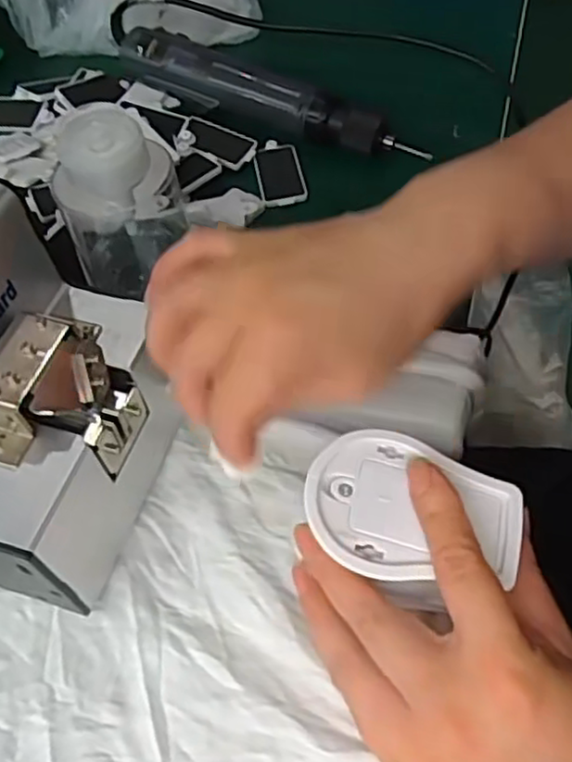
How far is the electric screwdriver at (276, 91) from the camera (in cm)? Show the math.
Opposite edges: (119, 45), (431, 159)
True size across the view ≈ 25.3 cm
Size in pixels = √((431 - 119)² + (159 - 45)²) = 332 px
Focal length ≈ 680 px
Depth = focal length · true size / size in pixels = 680 · 25.3 / 332 = 51.8 cm
